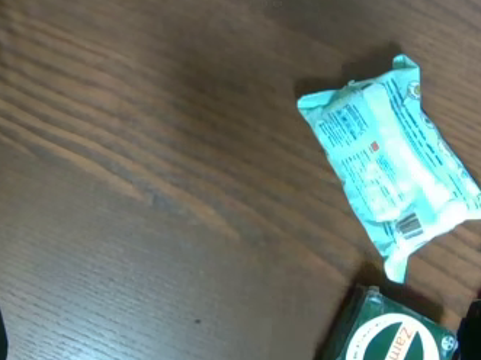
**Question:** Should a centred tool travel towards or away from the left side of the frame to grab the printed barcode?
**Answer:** away from

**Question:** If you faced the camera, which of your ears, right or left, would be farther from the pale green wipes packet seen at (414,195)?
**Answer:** right

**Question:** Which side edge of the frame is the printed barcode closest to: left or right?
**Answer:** right

